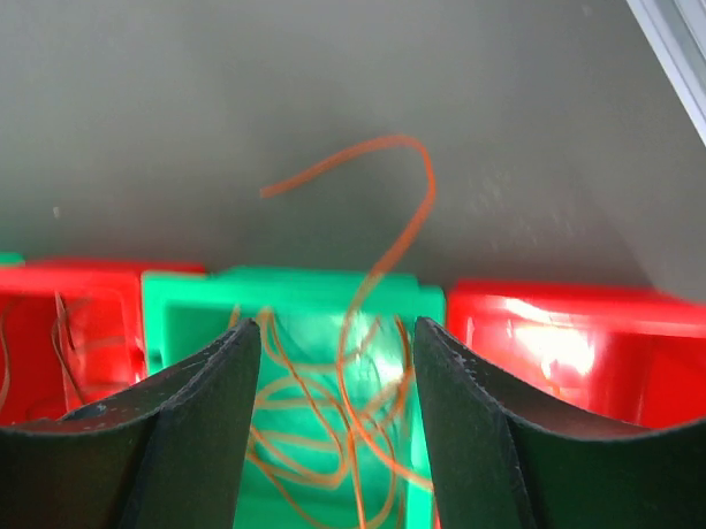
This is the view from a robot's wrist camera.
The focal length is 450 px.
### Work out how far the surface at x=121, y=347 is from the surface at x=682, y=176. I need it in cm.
32.2

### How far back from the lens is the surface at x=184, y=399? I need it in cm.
8.1

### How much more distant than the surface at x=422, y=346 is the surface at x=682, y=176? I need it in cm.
8.1

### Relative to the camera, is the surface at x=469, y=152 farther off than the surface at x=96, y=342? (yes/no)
no

